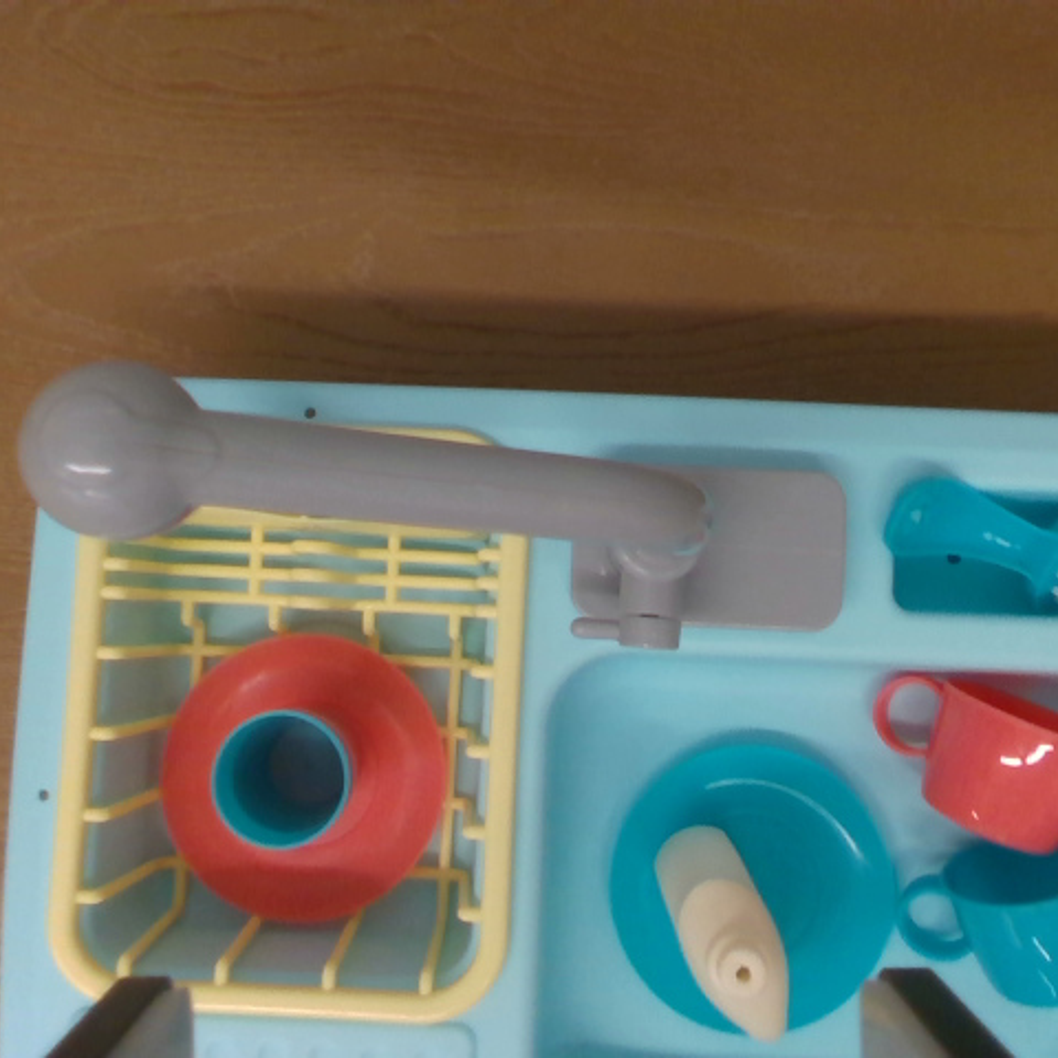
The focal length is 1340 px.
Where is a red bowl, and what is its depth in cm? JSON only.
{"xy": [389, 772], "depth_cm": 46.9}
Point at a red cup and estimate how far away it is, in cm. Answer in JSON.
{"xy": [1001, 761], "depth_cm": 43.5}
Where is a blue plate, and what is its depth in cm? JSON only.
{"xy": [818, 827], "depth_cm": 47.3}
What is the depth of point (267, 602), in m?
0.460
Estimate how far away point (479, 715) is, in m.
0.473
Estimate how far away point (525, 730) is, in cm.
42.3
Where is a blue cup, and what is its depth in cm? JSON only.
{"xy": [1039, 911], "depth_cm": 42.1}
